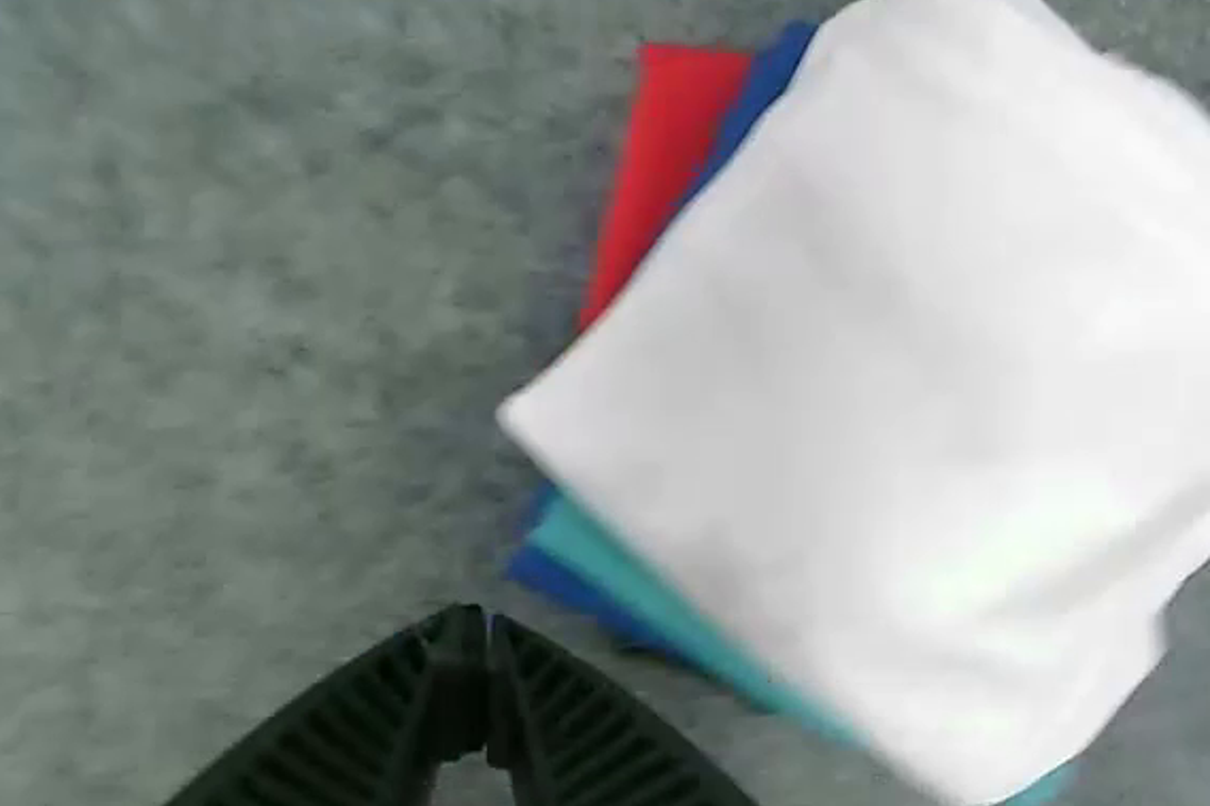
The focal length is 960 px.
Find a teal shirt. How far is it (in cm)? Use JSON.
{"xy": [634, 581], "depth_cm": 23.4}
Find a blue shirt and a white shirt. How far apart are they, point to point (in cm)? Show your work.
Blue shirt: at (770, 75), depth: about 25.5 cm
White shirt: at (847, 330), depth: about 23.7 cm
Difference across the image: about 7.2 cm
Depth difference = 25.5 - 23.7 = 1.8 cm
Total distance = sqrt(difference across the image^2 + depth difference^2) = sqrt(7.2^2 + 1.8^2) = 7.4 cm
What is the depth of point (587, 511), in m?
0.237
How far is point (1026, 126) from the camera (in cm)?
22.2
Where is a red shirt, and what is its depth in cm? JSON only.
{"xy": [670, 139], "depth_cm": 27.1}
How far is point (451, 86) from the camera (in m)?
0.283
